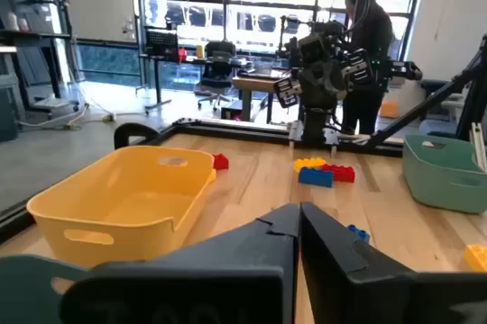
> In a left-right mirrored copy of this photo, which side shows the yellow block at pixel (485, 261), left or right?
Left
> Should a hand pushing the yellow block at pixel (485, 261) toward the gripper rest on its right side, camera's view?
Yes
